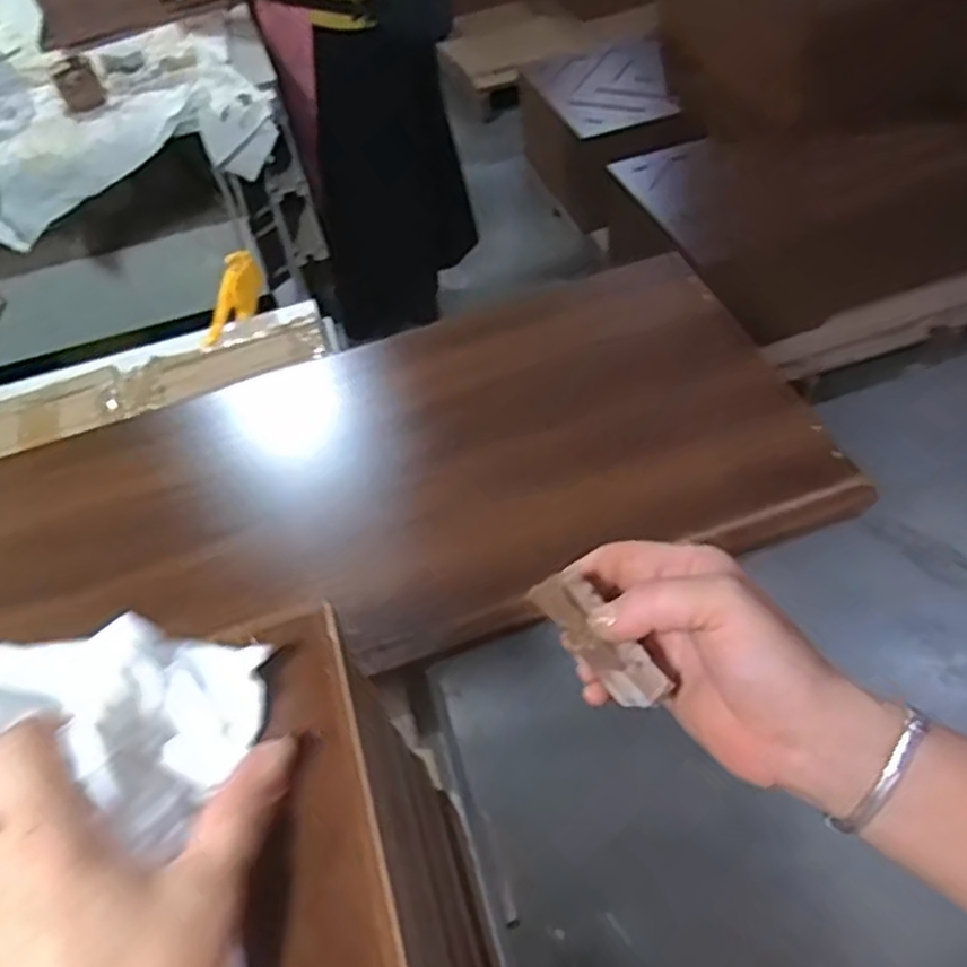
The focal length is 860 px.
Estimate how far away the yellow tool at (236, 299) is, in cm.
95.2
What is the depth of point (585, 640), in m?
0.36
